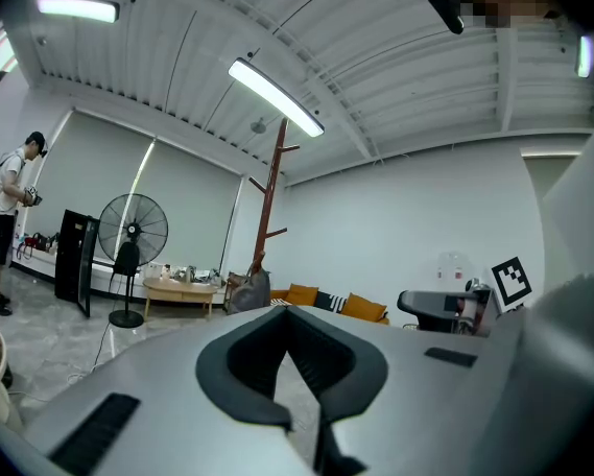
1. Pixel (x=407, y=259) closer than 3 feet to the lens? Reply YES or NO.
NO
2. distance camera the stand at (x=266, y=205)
1.9 feet
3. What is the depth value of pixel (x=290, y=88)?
4.4 feet
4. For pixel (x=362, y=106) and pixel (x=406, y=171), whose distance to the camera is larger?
pixel (x=406, y=171)
